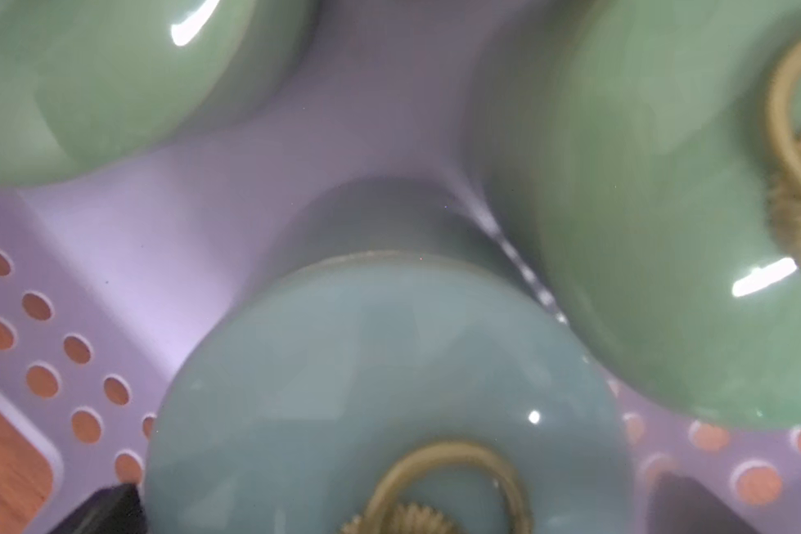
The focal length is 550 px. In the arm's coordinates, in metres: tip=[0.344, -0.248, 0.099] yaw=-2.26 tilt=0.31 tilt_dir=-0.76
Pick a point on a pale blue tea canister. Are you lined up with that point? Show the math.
Pale blue tea canister: pixel (385, 390)
Where the gripper would land: (401, 499)
Gap right in the image ~ -0.003 m
Gap up in the image ~ 0.024 m
Image right, in the arm's axes = (cos(yaw), sin(yaw)) = (cos(-2.26), sin(-2.26)) = (-0.636, -0.772)
Image up, in the arm's axes = (-sin(yaw), cos(yaw)) = (0.772, -0.636)
Move = gap right * image right + gap up * image up = -0.003 * (-0.636, -0.772) + 0.024 * (0.772, -0.636) = (0.020, -0.013) m
New position = tip + move = (0.344, -0.248) + (0.020, -0.013) = (0.364, -0.261) m
Distance to move = sqrt(0.020**2 + (-0.013)**2) = 0.024 m
Lined up (within 0.02 m)? 0.024 >= 0.02, so no
